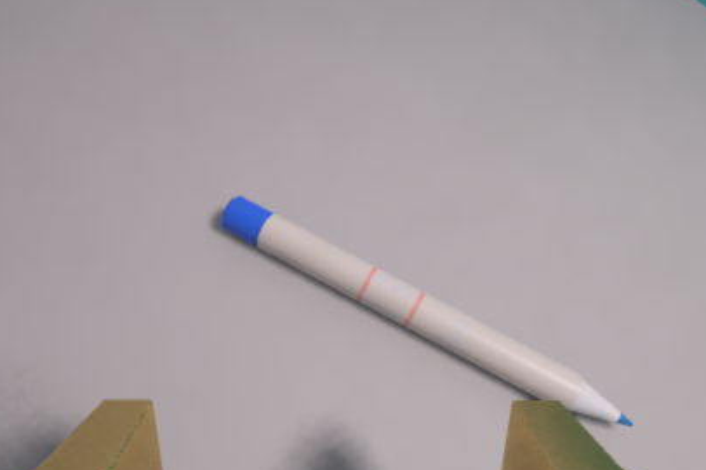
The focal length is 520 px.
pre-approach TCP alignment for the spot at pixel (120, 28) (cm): 9.1 to the left and 8.3 up
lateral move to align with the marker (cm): 2.5 to the right
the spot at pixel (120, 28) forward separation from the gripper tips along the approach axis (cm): 17.7
